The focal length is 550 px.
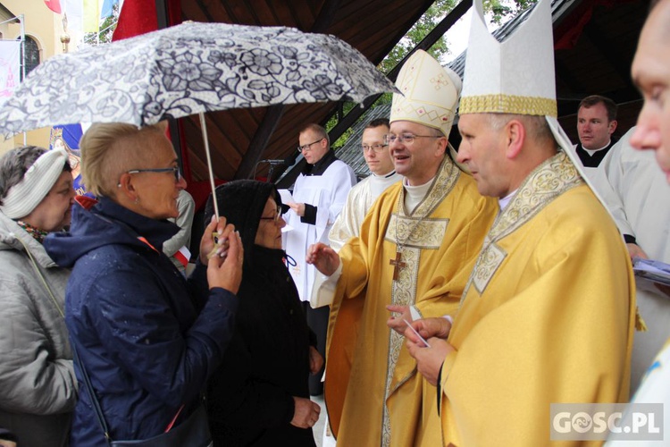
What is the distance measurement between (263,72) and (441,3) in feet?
74.4

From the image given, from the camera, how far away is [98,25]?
39.8 feet

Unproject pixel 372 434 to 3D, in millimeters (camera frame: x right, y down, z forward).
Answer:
(190, 1052, 2738)

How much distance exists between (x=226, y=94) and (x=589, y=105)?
4123 mm

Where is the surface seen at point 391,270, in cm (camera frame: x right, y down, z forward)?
(29, 24, 284)

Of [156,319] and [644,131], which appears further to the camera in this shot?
[156,319]

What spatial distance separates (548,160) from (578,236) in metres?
0.36

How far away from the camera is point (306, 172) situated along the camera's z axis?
5.80 meters

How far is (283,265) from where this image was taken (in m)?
2.41

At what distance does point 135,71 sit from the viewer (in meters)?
1.41

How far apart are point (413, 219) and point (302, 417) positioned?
1147mm

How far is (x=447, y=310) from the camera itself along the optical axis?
2.51 metres

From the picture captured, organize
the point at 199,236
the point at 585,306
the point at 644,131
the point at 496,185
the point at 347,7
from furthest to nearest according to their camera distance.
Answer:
the point at 347,7 > the point at 199,236 > the point at 496,185 > the point at 585,306 > the point at 644,131

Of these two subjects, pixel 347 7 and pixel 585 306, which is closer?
pixel 585 306

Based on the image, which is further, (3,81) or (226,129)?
(3,81)

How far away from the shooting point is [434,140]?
2922 millimetres

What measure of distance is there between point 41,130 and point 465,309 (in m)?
20.8

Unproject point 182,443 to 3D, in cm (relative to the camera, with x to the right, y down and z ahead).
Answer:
(-47, 68, 168)

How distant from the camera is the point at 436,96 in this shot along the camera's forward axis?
9.89 feet

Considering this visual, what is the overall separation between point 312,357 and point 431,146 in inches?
49.3

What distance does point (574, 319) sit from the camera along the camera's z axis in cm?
141

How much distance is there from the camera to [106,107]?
4.43 ft

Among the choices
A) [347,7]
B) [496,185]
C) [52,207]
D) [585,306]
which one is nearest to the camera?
[585,306]
